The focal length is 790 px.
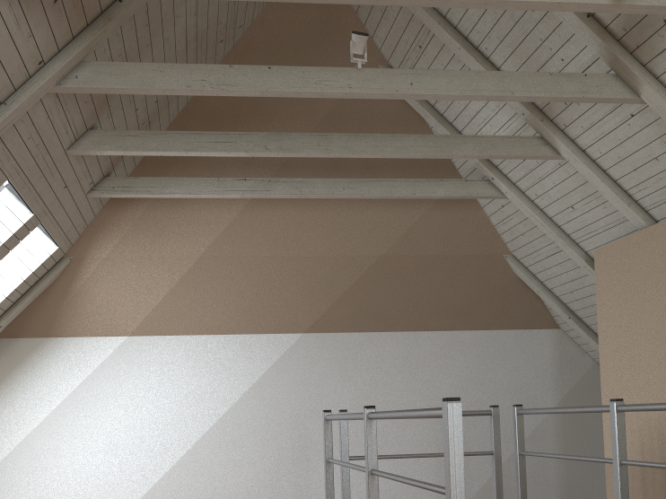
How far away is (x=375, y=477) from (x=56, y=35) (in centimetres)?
164

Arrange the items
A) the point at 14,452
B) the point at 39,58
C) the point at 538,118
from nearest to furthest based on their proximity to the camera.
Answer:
1. the point at 39,58
2. the point at 538,118
3. the point at 14,452

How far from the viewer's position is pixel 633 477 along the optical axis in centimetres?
340

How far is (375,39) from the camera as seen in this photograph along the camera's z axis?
3.98 metres

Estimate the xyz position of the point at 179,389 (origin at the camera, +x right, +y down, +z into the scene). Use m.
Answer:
(-0.88, 0.79, 4.41)

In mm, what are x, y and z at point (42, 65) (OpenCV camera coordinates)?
(-902, -566, 2518)

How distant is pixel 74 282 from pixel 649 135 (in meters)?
2.87

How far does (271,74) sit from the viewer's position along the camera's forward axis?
8.95 feet

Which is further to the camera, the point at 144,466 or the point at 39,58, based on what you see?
the point at 144,466

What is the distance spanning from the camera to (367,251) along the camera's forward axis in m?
4.46

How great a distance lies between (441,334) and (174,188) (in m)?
1.87

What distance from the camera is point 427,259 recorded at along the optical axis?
4542 millimetres

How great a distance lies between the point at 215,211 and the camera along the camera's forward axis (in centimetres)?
421

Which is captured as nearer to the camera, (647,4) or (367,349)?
(647,4)

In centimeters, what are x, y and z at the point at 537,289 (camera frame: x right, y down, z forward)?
(117, 24, 462)

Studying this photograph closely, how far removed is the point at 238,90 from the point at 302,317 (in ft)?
6.82

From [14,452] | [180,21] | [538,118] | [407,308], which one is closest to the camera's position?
[180,21]

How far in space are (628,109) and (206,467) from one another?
279cm

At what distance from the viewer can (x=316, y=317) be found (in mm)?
4576

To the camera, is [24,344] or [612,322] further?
[24,344]

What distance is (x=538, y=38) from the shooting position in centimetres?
317

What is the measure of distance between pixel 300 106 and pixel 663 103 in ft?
5.78

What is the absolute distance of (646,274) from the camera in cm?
340
